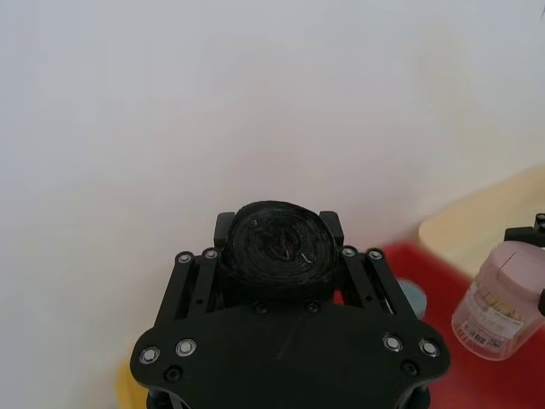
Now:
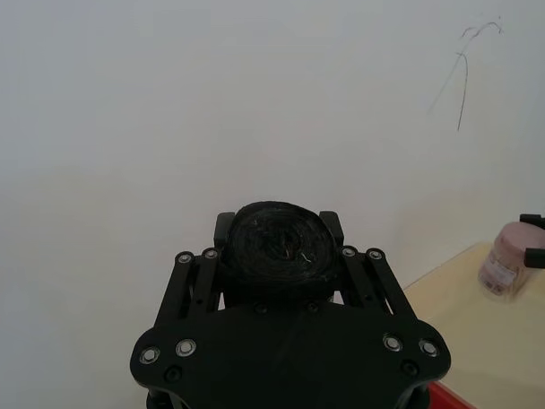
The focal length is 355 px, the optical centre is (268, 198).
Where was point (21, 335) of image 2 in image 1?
[61, 204]
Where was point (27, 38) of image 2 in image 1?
out of view
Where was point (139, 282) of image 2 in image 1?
[180, 164]
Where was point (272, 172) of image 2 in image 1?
[326, 56]
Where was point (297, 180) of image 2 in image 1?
[351, 70]
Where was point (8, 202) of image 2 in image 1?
[43, 51]
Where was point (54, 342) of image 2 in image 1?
[94, 217]
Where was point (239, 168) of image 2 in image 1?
[291, 45]
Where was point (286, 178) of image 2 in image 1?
[340, 66]
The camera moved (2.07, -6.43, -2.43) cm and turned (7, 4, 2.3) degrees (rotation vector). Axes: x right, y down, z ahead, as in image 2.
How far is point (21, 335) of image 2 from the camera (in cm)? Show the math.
Same point in image 1: (61, 204)
Lens distortion: small
With the camera's turn undone = (61, 204) rotated by (-7, -4, -2.3) degrees = (25, 258)
Shift in y = 258 - 335 = -77 px
Pixels from centre = 258 - 198 = 60 px
Depth = (focal length * move down - pixels from centre * move ahead) / shift = (355 * (-6.43) - 60 * (-2.43)) / (-77) = (-2282.65 - (-145.8)) / (-77) = -2136.85 / (-77) = 27.8 cm
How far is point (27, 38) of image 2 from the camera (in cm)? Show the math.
Same point in image 1: out of view, so can't triangulate
Depth by eye ≈ 23.2 cm
